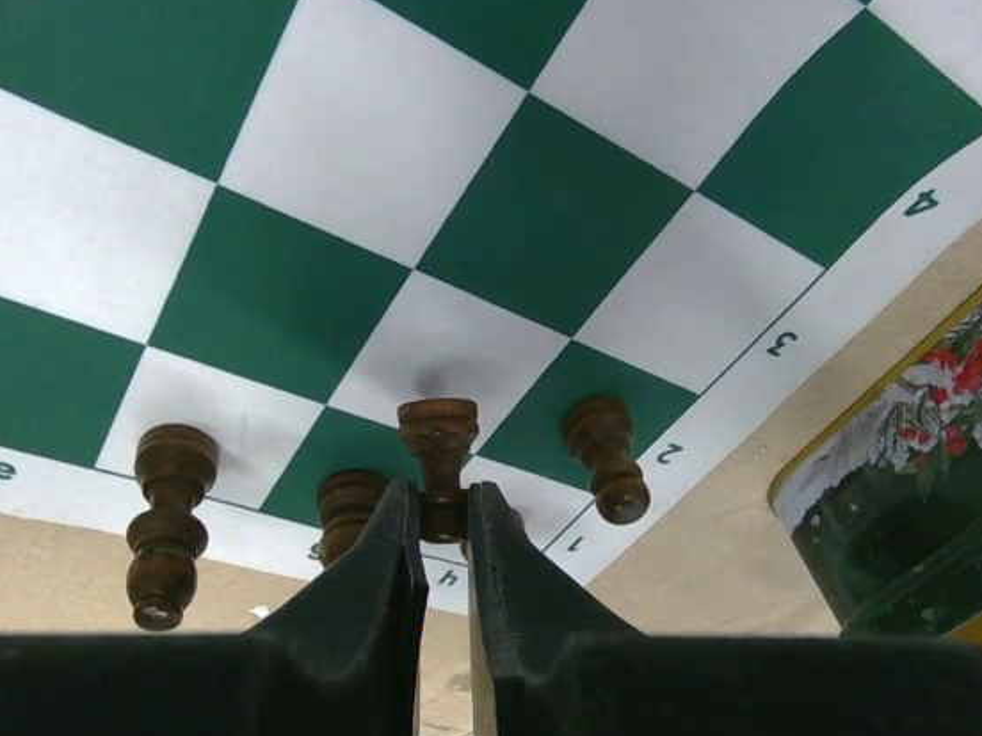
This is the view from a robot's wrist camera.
Teleop check — nudging the hand 1 cm forward, would it still be short of the board at pixel (91, 208)? Yes.
quick check: the board at pixel (91, 208) left or right of the tool tip Left.
Relative to my fingertips, how far to the side is the small dark pawn at pixel (598, 422) in cm? 3.3 cm to the right.
